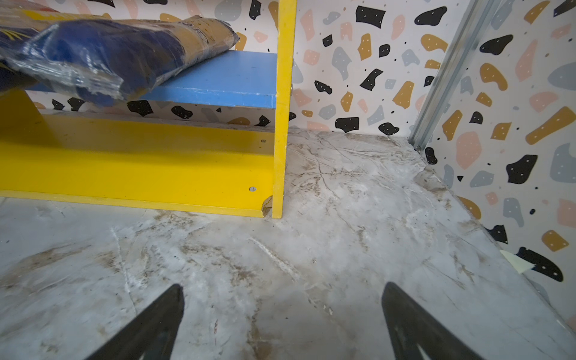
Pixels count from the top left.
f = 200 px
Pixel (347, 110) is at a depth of 0.47 m.
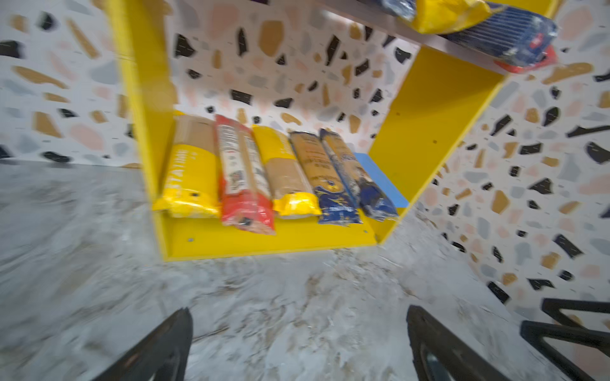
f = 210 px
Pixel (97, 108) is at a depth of 0.45 m.
